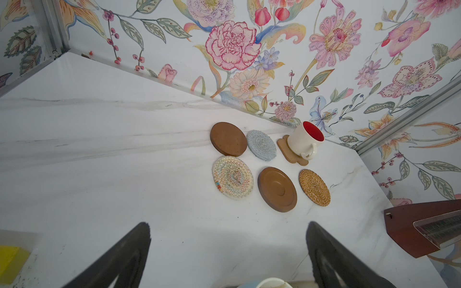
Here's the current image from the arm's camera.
[request] Give the horizontal offset in the image from the fingertips to the white mug at (x=306, y=137).
Options: left: 23 cm | right: 23 cm
[reply] right: 23 cm
[request] how far forward must the claw go to be level with the white mug at (x=306, y=137)
Options: 36 cm | 22 cm | 13 cm | 8 cm
[reply] 36 cm
[request] What's the approach-axis offset to the grey coaster at (x=261, y=145) from the fingertips?
Options: 36 cm | 68 cm
[reply] 36 cm
[request] Is the grey coaster at (x=261, y=145) found on the right side of the jaws from the camera's view?
Options: Yes | No
[reply] Yes
